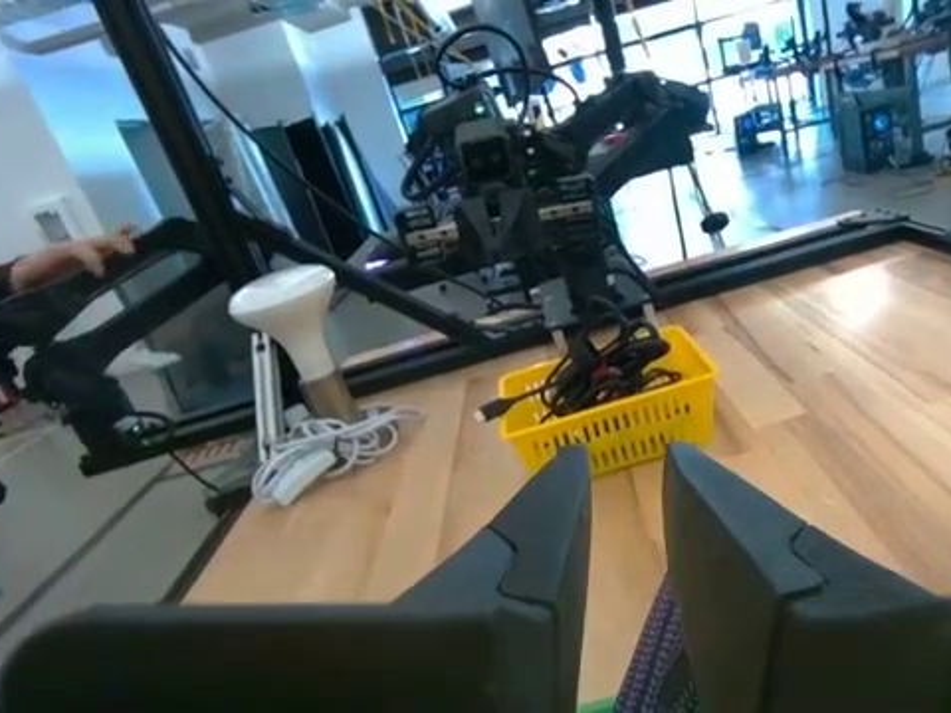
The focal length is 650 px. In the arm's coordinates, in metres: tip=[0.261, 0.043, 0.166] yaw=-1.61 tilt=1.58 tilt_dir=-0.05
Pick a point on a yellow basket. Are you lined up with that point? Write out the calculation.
Yellow basket: at (627, 428)
Where the gripper would land if lowered vertically: below the image
Error right in the image ≈ -0.007 m
Error up in the image ≈ 0.299 m
Image right, in the arm's axes = (cos(yaw), sin(yaw)) = (cos(-1.61), sin(-1.61)) = (-0.039, -0.999)
Image up, in the arm's axes = (-sin(yaw), cos(yaw)) = (0.999, -0.039)
Move = error right × image right + error up × image up = -0.007 × (-0.039, -0.999) + 0.299 × (0.999, -0.039) = (0.299, -0.005) m
Goal = tip + move = (0.261, 0.043) + (0.299, -0.005) = (0.560, 0.038) m
Distance to move = √(0.299² + (-0.005)²) = 0.299 m
Lined up (within 0.02 m)? 0.299 ≥ 0.02, so no
